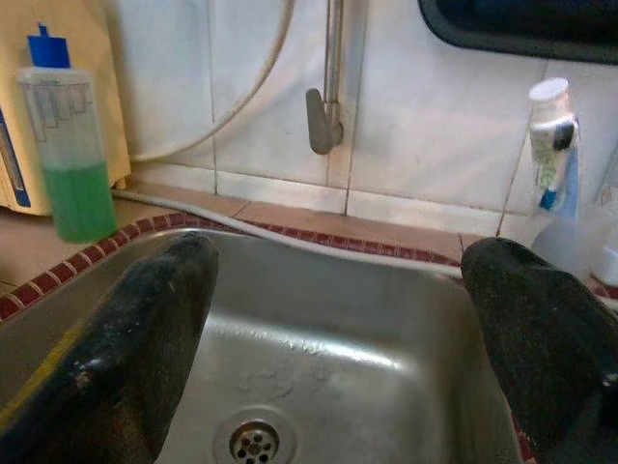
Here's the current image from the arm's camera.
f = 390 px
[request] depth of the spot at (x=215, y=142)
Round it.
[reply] Its depth is about 53 centimeters.
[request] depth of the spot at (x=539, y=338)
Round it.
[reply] Its depth is about 7 centimeters.
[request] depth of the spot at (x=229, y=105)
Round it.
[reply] Its depth is about 50 centimeters.
